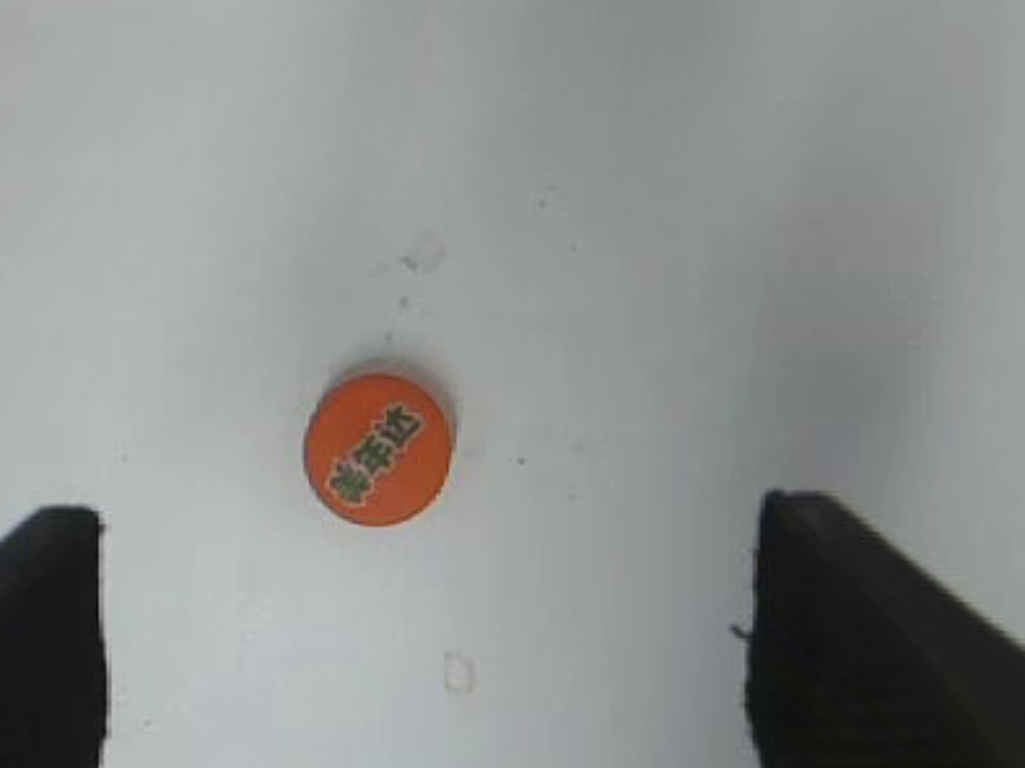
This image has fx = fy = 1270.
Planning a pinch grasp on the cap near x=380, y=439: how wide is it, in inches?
1.1 inches
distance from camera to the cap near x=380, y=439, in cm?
23.9 centimetres
